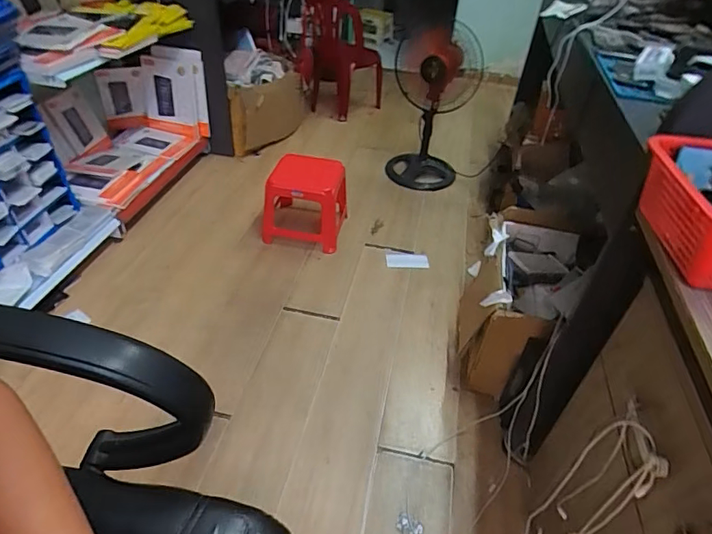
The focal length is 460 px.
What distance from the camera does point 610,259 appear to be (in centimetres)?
76.4

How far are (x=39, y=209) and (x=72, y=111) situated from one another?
0.600 metres

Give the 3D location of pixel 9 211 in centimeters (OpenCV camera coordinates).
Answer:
(-100.9, -16.1, 134.8)

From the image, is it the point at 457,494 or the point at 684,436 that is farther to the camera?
the point at 457,494

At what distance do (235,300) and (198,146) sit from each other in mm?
913

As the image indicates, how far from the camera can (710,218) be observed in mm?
464

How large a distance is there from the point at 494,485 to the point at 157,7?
1854mm

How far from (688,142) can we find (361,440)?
916 mm

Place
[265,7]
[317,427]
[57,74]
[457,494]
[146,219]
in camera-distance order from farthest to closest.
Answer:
1. [265,7]
2. [146,219]
3. [57,74]
4. [317,427]
5. [457,494]

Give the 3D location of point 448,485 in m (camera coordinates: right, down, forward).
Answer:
(0.215, 0.506, 1.074)

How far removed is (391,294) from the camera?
1505 mm

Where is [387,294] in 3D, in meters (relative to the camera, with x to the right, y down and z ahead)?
(0.101, 0.090, 1.501)

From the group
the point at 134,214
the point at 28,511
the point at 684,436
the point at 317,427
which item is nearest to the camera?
the point at 28,511

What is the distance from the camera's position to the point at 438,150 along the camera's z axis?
7.442 ft

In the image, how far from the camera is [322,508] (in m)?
1.047

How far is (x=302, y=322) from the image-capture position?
4.666 feet

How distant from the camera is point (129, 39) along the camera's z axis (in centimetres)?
142.4

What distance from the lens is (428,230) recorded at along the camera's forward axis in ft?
5.789

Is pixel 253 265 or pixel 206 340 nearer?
pixel 206 340

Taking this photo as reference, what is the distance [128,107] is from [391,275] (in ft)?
4.720

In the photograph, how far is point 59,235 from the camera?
1.479 metres

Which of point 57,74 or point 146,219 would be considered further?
point 146,219

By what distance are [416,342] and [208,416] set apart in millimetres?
929
